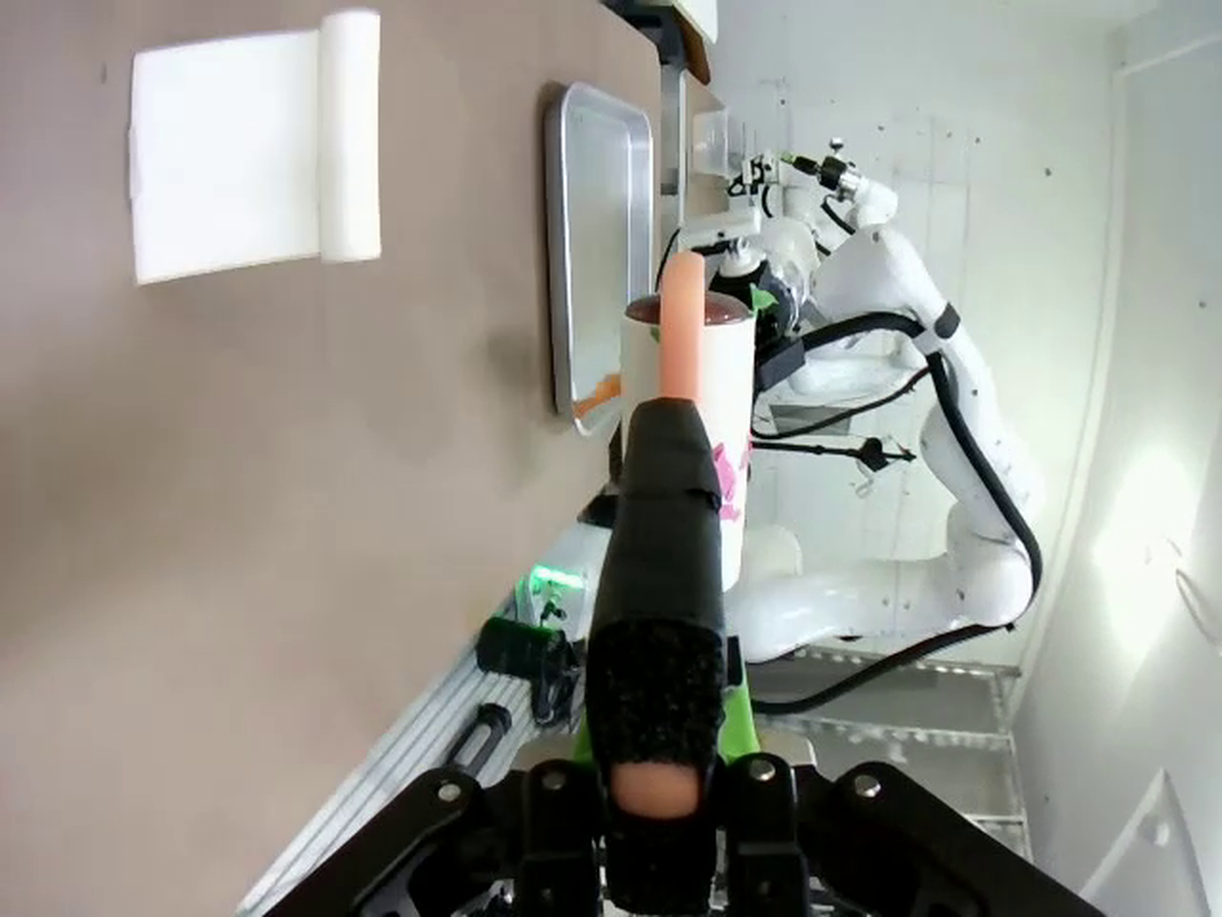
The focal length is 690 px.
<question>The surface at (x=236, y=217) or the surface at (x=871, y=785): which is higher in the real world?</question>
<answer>the surface at (x=871, y=785)</answer>
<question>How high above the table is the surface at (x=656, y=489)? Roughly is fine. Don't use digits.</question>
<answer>twenty-five centimetres</answer>
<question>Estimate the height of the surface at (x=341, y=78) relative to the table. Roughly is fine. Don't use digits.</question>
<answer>eight centimetres</answer>
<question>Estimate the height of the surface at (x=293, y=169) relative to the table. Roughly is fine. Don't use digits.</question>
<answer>six centimetres</answer>
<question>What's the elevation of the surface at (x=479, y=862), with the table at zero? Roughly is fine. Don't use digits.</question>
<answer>twenty-four centimetres</answer>
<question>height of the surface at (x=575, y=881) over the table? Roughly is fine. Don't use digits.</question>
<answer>twenty-five centimetres</answer>
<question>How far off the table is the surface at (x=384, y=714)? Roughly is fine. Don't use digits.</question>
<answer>zero centimetres</answer>
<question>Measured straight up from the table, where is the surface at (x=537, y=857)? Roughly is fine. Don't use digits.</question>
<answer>twenty-five centimetres</answer>
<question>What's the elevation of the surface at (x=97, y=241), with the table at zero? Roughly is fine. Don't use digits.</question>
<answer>zero centimetres</answer>
